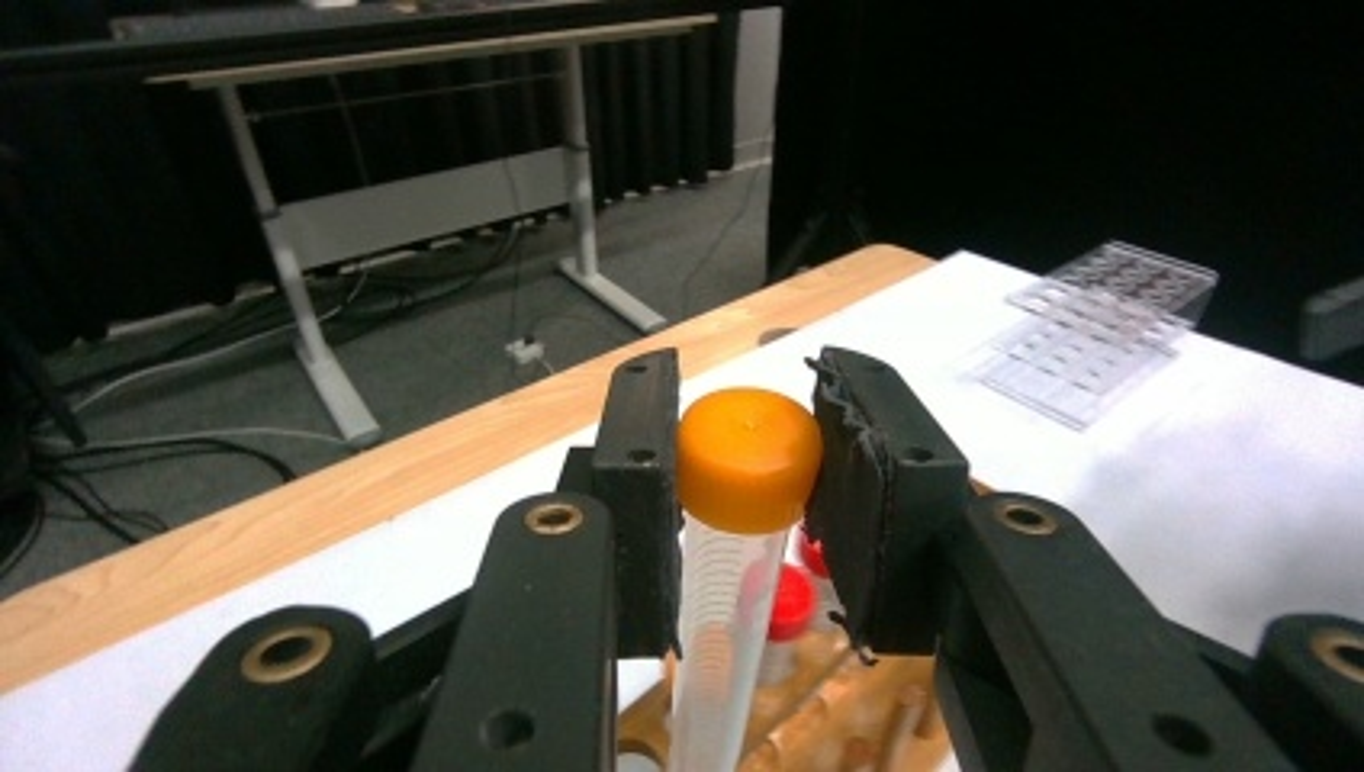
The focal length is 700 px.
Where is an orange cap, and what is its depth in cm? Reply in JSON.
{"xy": [751, 445], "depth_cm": 9.2}
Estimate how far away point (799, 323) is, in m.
0.640
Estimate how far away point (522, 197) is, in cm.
184.2
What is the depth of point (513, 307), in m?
1.928
